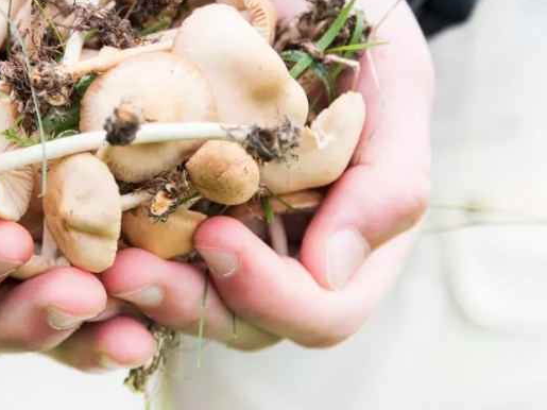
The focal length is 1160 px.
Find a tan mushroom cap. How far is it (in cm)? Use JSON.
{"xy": [240, 68], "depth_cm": 30.5}
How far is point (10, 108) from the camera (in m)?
0.310
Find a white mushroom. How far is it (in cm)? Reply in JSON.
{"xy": [320, 149], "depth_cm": 32.0}
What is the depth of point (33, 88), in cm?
29.8
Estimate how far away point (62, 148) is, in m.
0.296
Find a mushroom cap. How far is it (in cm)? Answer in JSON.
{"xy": [156, 103], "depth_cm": 29.7}
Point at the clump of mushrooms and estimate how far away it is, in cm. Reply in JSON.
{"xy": [134, 84], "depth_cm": 29.7}
